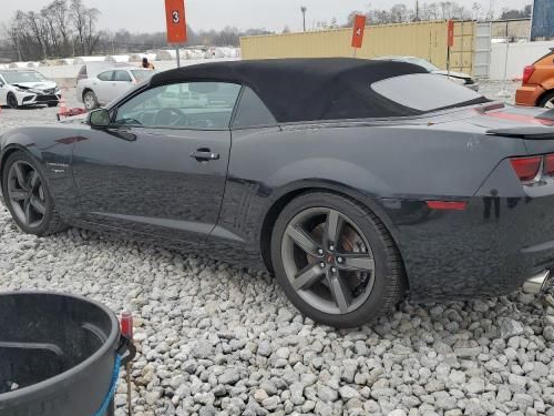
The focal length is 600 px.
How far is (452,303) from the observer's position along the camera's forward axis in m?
3.39

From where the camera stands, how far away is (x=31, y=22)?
62684mm

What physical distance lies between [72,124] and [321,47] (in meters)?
25.8

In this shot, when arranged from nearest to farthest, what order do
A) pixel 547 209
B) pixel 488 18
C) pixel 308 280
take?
pixel 547 209
pixel 308 280
pixel 488 18

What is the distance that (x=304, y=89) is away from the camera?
331 cm

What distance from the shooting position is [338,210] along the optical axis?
2.96 meters

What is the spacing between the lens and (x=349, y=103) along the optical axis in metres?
3.15

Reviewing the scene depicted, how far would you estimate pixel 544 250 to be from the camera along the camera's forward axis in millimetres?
2728

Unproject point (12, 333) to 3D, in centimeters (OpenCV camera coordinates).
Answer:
(-87, 41, 196)

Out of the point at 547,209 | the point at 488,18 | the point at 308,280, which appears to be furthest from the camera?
the point at 488,18

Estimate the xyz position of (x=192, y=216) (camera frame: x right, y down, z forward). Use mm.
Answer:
(-515, 54, 3637)

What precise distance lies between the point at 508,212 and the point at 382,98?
0.92 m

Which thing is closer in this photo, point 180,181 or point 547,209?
point 547,209

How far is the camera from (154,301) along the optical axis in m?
3.70

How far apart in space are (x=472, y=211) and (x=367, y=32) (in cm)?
2633

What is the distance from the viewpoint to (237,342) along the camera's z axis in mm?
3125

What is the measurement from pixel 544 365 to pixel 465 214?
0.85 m

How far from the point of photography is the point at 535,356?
2.88m

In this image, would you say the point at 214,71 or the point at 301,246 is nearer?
the point at 301,246

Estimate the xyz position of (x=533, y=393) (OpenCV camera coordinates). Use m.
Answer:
(1.13, 0.82, 2.61)

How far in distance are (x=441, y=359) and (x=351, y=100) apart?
1396mm

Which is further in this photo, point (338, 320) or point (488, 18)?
point (488, 18)

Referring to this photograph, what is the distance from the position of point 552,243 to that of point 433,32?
2449cm
